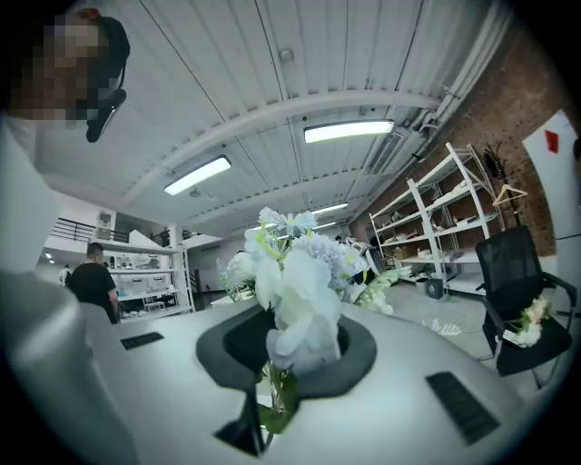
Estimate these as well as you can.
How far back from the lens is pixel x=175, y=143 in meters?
The depth is 1.28 metres.

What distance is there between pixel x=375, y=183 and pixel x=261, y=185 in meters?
They're about 3.38 metres apart.

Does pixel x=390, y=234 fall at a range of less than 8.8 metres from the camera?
Yes.

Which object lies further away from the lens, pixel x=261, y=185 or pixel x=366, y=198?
It would be pixel x=366, y=198.

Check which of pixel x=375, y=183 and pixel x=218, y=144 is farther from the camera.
pixel x=375, y=183

